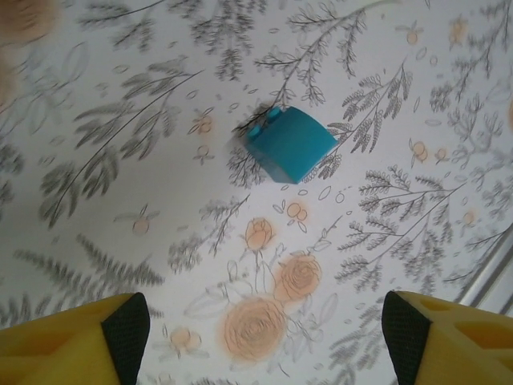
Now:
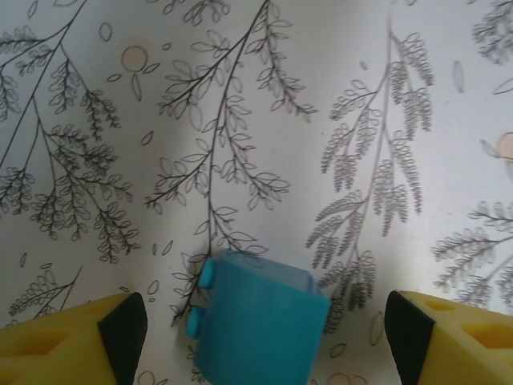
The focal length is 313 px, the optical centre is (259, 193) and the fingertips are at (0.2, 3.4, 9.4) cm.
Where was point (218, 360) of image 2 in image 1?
[274, 145]
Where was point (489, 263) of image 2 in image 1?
[384, 193]
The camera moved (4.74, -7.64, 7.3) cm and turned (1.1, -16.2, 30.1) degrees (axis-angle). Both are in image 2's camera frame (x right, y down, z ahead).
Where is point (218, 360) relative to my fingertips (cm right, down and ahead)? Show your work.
Same point in image 1: (274, 145)
Lens distortion: small
Without the rotation = (274, 145) rotated by (-1.1, 16.2, -30.1) degrees = (336, 124)
Disparity in y = 124 - 360 = -236 px
Pixels from centre = 124 - 193 = -69 px
Depth = (focal length * move down - pixels from centre * move ahead) / disparity = (313 * (-7.64) - (-69) * 7.3) / (-236) = (-2391.32 - (-503.7)) / (-236) = -1887.62 / (-236) = 8.0 cm
Right of the camera = (x - centre x) * depth / focal length = (218 - 259) * 8.0 / 313 = -1.0 cm
Down from the camera = (y - centre y) * depth / focal length = (360 - 193) * 8.0 / 313 = 4.3 cm
From the fingertips = (right, down, depth) - fingertips = (-1.0, 4.3, 8.0) - (0.2, 3.4, 9.4) = (-1.2, 0.9, -1.4) cm
Between the fingers? yes
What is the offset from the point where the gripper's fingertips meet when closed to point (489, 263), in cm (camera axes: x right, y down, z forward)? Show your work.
Same point in image 1: (384, 193)
Lens distortion: small
Without the rotation = (384, 193) rotated by (-1.1, 16.2, -30.1) degrees = (479, 101)
Disparity in y = 101 - 263 = -162 px
Pixels from centre = 101 - 193 = -92 px
Depth = (focal length * move down - pixels from centre * move ahead) / disparity = (313 * (-7.64) - (-92) * 7.3) / (-162) = (-2391.32 - (-671.6)) / (-162) = -1719.72 / (-162) = 10.6 cm
Right of the camera = (x - centre x) * depth / focal length = (489 - 259) * 10.6 / 313 = 7.8 cm
Down from the camera = (y - centre y) * depth / focal length = (263 - 193) * 10.6 / 313 = 2.4 cm
From the fingertips = (right, down, depth) - fingertips = (7.8, 2.4, 10.6) - (0.2, 3.4, 9.4) = (7.6, -1.0, 1.2) cm
Between the fingers? no
